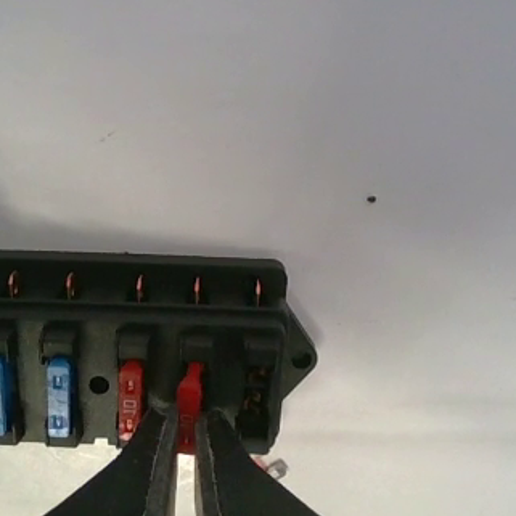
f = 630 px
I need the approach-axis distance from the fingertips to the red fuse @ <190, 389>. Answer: That'd be 7 mm.
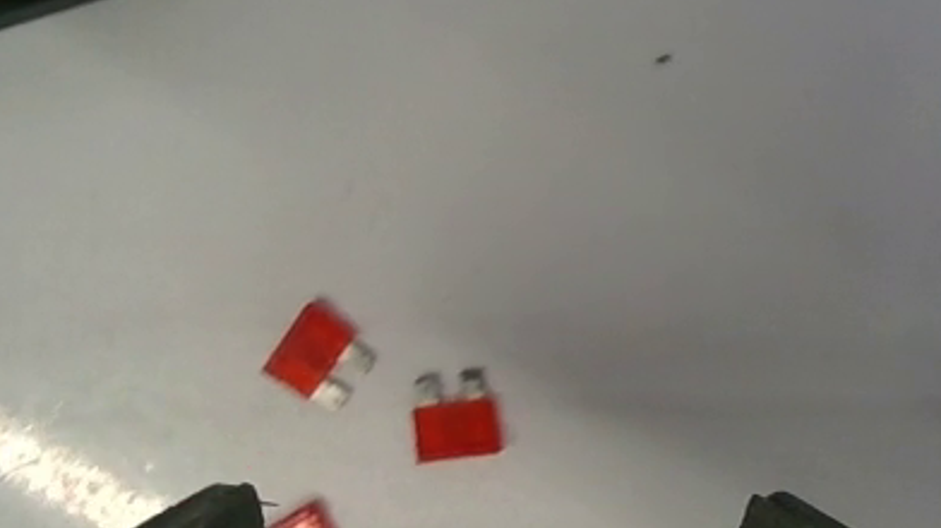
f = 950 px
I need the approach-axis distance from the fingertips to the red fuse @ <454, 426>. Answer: That'd be 46 mm.
